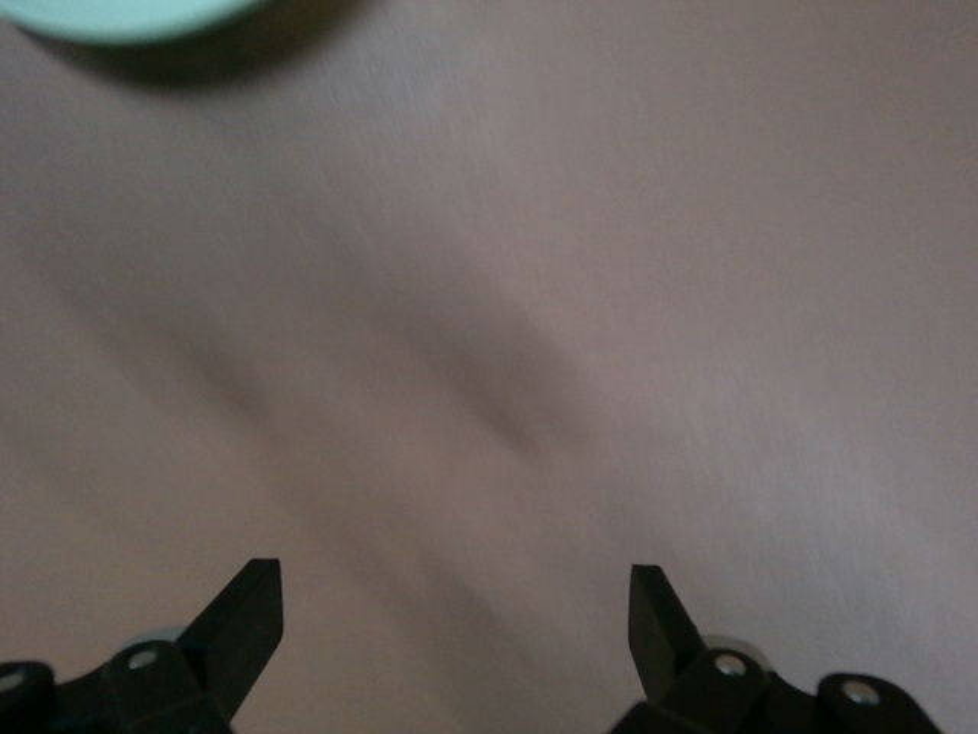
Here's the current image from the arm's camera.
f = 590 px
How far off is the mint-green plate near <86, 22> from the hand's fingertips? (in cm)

22.1 centimetres.

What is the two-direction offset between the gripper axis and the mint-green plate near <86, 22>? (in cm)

12.5 centimetres left, 17.6 centimetres up.

